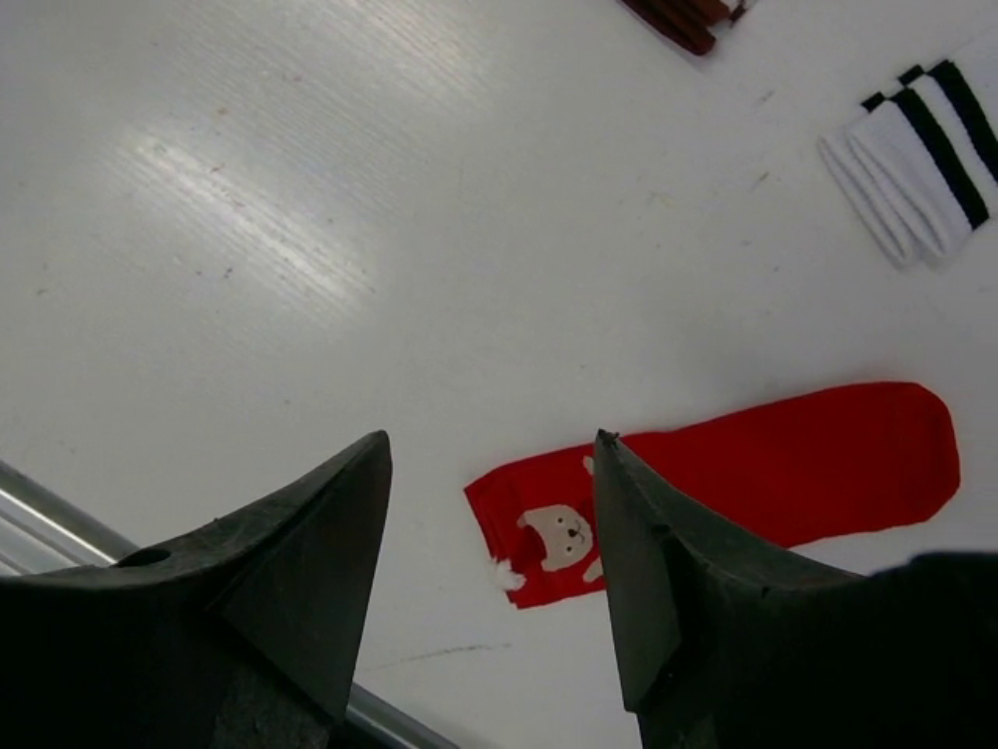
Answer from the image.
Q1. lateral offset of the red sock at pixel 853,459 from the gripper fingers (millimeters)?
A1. From here, 180 millimeters to the right.

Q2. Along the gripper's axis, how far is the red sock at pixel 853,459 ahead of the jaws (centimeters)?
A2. About 8.6 centimeters.

